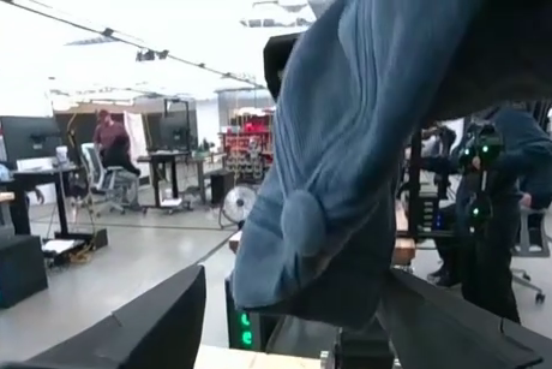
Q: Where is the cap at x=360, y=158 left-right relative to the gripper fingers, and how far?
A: Right 1.2 cm.
